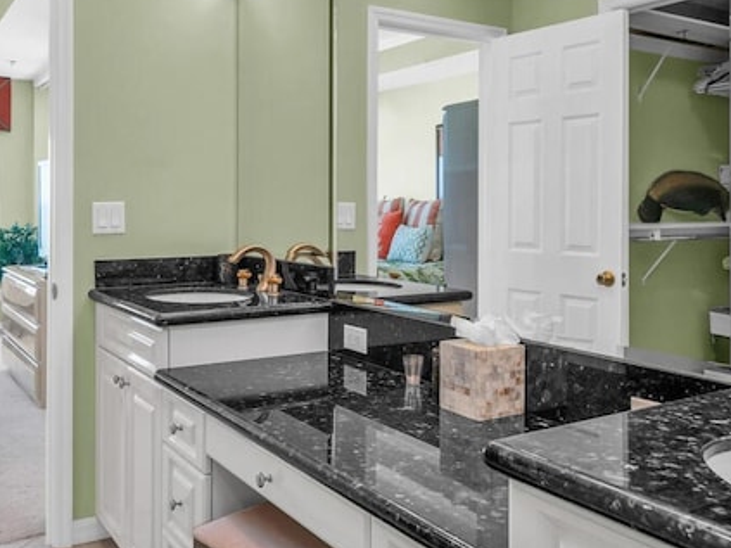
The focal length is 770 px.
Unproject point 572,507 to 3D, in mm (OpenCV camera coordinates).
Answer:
(238, 268, 918)

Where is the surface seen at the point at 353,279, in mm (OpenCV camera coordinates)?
(-40, 15, 2437)

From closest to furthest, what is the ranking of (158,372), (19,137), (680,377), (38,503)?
(680,377) < (158,372) < (38,503) < (19,137)

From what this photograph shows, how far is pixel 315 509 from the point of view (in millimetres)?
1416

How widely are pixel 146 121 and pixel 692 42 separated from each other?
6.78 feet

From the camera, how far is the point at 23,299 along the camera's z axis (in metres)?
5.05

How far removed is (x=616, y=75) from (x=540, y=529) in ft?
3.05

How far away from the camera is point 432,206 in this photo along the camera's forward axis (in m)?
2.03

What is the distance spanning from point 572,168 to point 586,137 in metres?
0.07

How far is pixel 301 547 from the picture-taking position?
1620mm

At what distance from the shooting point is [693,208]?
1.46 meters

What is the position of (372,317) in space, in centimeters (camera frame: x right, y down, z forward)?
(2, 12, 224)

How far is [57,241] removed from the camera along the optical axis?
277cm

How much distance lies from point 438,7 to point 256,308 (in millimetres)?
1039

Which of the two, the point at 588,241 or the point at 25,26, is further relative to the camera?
the point at 25,26

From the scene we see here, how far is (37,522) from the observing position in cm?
302

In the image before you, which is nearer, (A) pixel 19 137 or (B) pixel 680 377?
(B) pixel 680 377

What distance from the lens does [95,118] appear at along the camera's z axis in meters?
2.79

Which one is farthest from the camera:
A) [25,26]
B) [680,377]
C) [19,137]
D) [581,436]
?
[19,137]

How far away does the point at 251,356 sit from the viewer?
240cm

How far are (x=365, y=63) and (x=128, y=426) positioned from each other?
1.38 m

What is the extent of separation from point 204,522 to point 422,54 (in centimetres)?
133

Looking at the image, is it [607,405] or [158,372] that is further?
[158,372]
